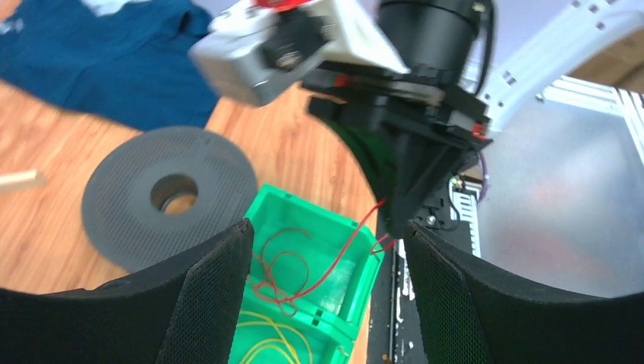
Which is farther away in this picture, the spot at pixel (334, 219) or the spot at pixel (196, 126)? The spot at pixel (196, 126).
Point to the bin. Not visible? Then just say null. (277, 205)
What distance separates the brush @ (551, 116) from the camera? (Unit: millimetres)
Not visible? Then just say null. null
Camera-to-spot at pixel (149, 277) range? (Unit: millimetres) ~81 mm.
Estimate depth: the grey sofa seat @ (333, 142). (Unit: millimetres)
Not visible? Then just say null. null
